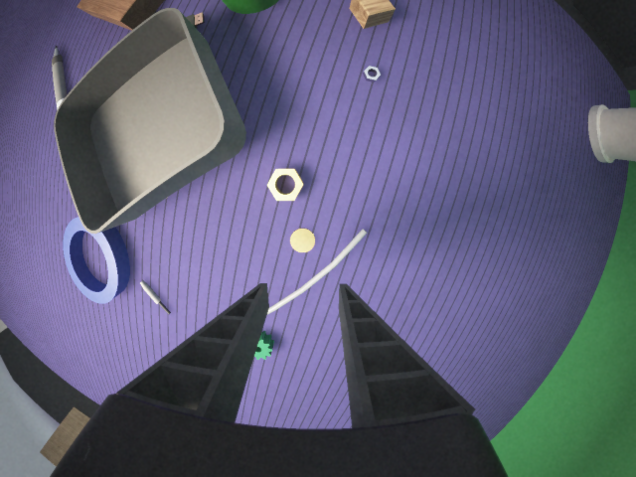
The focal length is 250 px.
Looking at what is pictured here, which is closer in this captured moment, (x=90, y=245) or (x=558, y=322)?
(x=90, y=245)

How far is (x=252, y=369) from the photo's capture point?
27.1 cm

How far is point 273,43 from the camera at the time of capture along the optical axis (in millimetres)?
182

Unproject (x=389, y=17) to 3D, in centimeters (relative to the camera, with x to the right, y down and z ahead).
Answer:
(6.5, -20.1, 16.4)

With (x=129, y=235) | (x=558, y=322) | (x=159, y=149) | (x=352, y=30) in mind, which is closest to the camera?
(x=352, y=30)

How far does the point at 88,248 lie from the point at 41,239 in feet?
0.454

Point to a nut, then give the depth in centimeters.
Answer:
[274,184], 20.3 centimeters

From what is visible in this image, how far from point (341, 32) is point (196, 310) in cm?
31.7

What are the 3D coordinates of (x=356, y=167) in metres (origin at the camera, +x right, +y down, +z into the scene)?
(0.033, -0.062, 0.214)

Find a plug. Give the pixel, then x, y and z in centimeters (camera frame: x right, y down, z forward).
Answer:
(153,295), at (-18.3, 6.3, 23.8)

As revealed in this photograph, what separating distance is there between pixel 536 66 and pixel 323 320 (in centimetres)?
40.1

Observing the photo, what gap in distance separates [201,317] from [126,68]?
0.907 feet

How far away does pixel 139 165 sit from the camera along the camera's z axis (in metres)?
0.205

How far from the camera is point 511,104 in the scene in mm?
194

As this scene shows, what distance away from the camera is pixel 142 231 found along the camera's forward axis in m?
0.225

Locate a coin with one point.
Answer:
(302, 239)

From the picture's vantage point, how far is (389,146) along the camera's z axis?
20.9cm

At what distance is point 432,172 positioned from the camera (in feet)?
0.705

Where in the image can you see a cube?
(372, 12)

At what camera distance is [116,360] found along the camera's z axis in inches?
10.89

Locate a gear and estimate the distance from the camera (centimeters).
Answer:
[264, 346], 24.2 centimeters

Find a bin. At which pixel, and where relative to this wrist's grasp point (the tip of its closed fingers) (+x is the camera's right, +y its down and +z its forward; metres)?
(145, 122), offset (-0.161, -0.150, 0.040)
